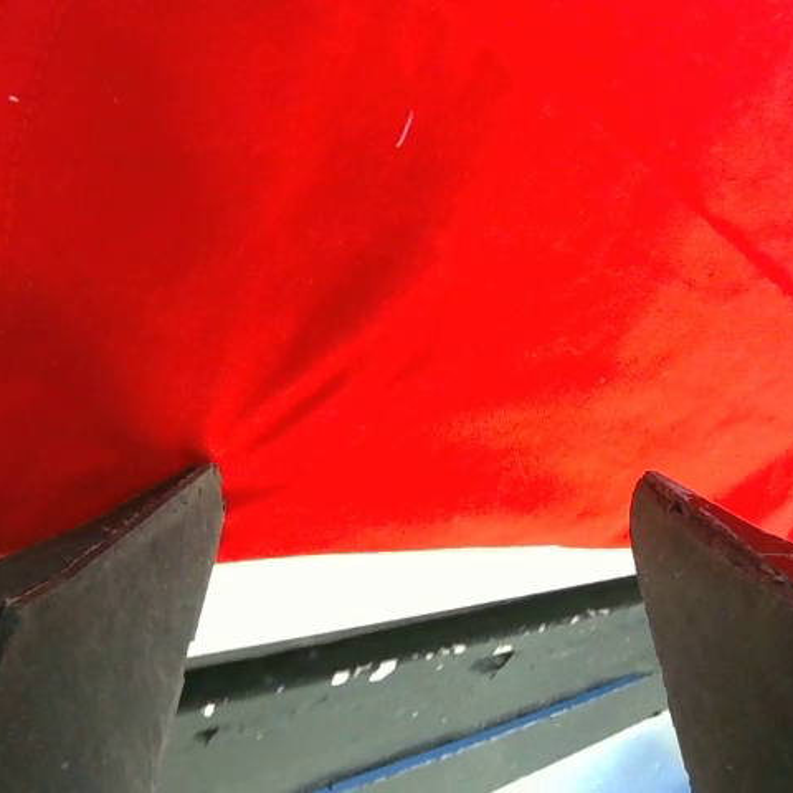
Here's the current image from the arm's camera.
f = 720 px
- How far does the TCP still need to travel forward to reach the level of the red cloth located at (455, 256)?
A) 1.2 inches B) 1.8 inches
- B
